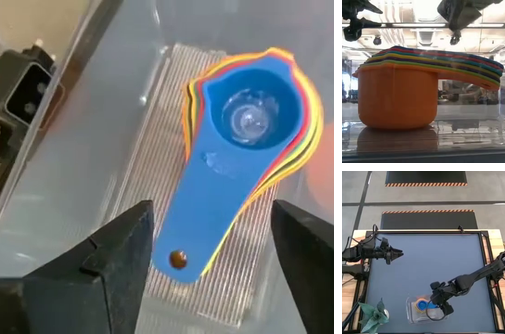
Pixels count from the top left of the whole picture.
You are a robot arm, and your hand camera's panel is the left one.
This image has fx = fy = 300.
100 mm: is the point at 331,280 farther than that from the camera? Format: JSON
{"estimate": false}
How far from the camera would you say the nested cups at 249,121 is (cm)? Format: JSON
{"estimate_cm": 15.5}
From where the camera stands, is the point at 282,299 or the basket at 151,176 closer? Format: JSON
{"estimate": "point at 282,299"}
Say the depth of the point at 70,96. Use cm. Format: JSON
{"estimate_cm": 26.4}
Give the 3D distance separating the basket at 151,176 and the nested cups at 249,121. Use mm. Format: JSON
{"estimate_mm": 103}
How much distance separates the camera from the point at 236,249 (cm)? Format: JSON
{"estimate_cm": 21.4}
